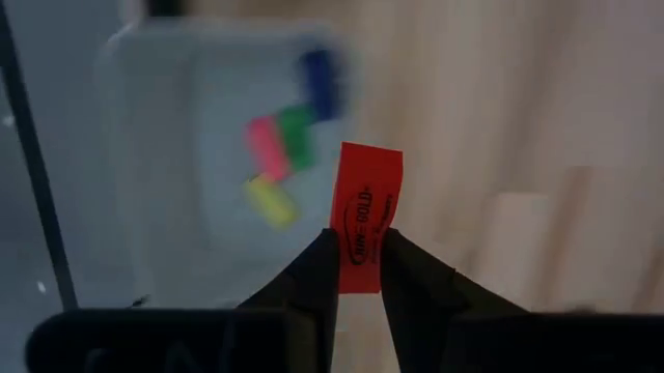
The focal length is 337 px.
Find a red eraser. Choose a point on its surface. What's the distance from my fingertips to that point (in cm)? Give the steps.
Where the fingertips would meet: at (365, 247), depth ~ 11.0 cm
Red eraser: at (365, 212), depth ~ 10.0 cm
Ahead = object depth - fingertip depth = 10.0 - 11.0 = -1.0 cm
Right of the fingertips ~ -0.1 cm
Down from the fingertips ~ -1.2 cm
Total distance = sqrt(ahead**2 + right**2 + down**2) = sqrt((-1.0)**2 + (-0.1)**2 + (-1.2)**2) = 1.6 cm
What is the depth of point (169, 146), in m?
0.253
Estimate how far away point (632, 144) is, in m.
0.245
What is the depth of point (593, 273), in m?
0.281
